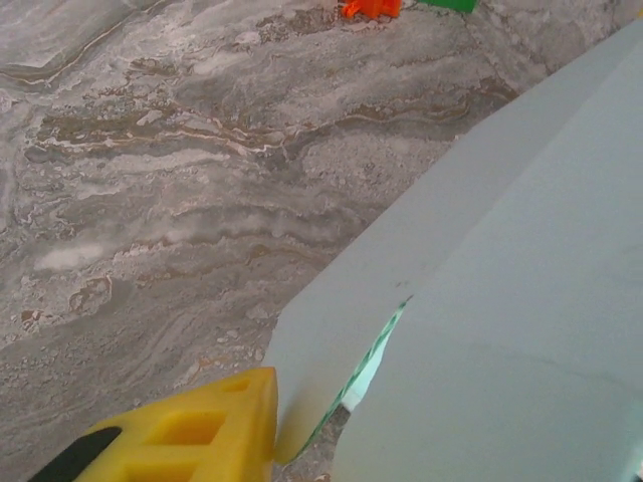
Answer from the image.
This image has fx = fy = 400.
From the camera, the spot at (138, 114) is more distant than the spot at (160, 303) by 0.045 metres.
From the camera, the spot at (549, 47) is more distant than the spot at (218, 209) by 0.078 metres.
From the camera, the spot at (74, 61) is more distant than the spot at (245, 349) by 0.063 metres.
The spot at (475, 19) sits 0.308 metres from the camera.
